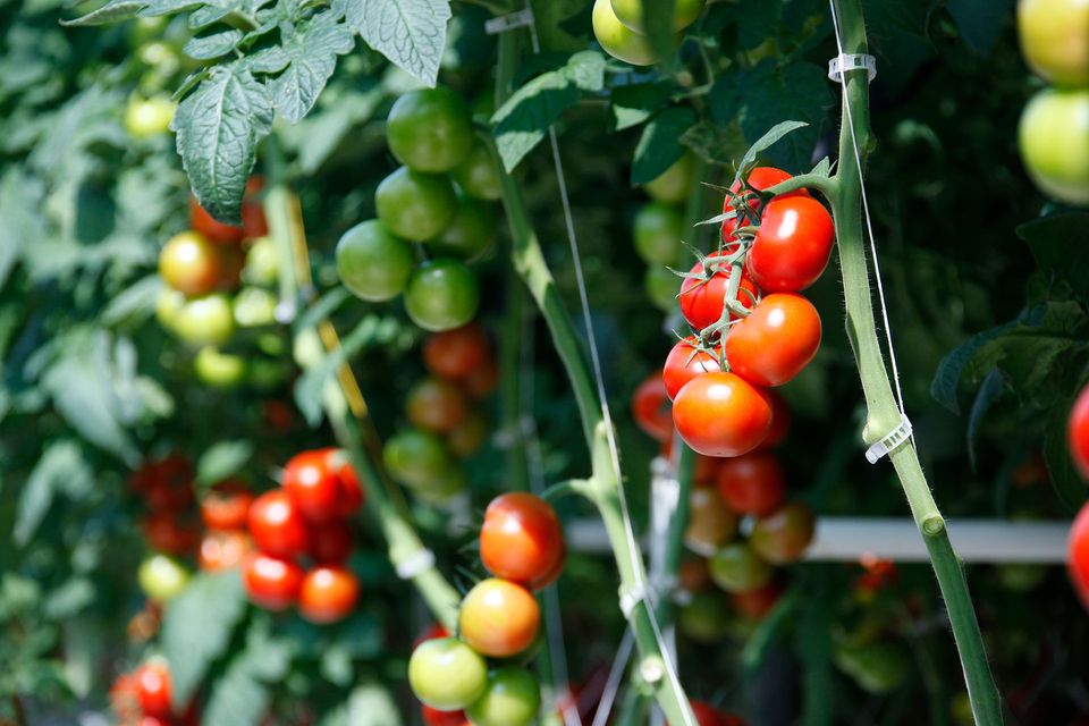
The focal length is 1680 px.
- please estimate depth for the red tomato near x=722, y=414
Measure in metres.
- approximately 0.993 m
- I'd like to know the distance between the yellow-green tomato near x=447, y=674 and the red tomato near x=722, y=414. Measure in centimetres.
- approximately 37.8 cm
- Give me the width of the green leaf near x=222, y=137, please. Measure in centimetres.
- approximately 5.8 cm
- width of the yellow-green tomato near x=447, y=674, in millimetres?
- approximately 61 mm
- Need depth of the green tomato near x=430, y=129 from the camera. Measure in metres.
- approximately 1.265 m
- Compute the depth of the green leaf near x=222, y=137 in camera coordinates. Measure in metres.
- approximately 1.073 m
